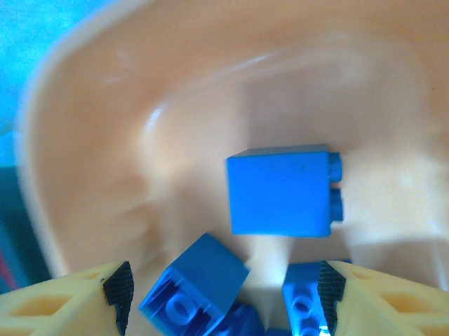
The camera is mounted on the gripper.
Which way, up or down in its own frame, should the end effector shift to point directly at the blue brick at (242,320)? down
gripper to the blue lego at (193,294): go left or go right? left
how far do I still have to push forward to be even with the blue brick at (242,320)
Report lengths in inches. 1.1
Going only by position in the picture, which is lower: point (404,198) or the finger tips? the finger tips
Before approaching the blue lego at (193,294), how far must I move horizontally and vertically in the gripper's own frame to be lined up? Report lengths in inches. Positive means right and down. (-0.5, 1.1)
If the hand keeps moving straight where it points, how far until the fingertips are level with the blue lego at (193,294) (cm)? 1.6
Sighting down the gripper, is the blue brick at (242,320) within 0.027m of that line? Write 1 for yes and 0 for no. 0
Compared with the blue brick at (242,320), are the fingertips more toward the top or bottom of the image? top
